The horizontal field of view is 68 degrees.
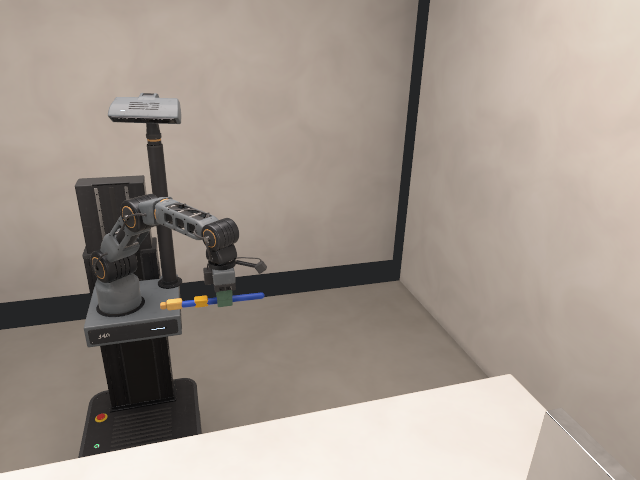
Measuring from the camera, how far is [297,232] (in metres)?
3.672

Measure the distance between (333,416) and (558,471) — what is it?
64.7cm

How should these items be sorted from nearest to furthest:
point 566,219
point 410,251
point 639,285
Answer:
1. point 639,285
2. point 566,219
3. point 410,251

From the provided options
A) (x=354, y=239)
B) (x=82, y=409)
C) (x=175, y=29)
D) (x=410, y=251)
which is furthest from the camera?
(x=354, y=239)

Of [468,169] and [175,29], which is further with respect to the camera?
[175,29]

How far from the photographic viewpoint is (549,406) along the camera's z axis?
2236 millimetres

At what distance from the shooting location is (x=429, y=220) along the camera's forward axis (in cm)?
316.5

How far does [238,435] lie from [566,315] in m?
1.520

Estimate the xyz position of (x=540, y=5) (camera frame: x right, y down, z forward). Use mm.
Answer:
(954, -1014, 2066)

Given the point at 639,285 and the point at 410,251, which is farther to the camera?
the point at 410,251

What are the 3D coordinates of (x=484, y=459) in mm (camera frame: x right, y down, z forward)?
(440, 587, 1278)

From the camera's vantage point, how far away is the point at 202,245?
349.3cm

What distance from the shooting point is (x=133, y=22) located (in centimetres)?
281.7

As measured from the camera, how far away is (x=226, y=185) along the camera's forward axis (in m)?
3.367

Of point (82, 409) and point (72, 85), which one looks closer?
point (82, 409)

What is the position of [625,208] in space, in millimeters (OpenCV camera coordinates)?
(1125, -116, 1760)

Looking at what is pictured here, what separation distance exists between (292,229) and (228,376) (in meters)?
1.351

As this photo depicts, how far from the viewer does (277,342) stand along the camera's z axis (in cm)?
292.2

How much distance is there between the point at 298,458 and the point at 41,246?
2671 millimetres

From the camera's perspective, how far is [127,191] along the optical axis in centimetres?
169.2

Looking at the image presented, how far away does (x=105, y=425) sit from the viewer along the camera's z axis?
195.5 cm

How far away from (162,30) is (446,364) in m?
2.603

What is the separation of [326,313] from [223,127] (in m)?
1.430
